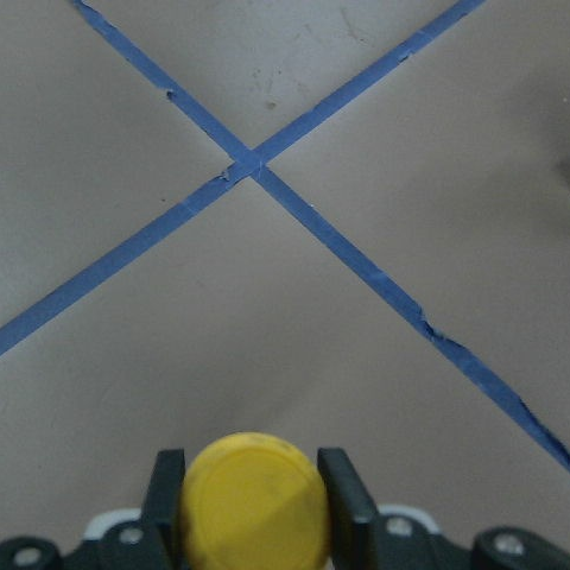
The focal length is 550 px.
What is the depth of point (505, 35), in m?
0.311
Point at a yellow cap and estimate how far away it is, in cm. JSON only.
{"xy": [252, 499], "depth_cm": 12.8}
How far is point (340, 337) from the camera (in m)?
0.233
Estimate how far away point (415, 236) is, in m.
0.254
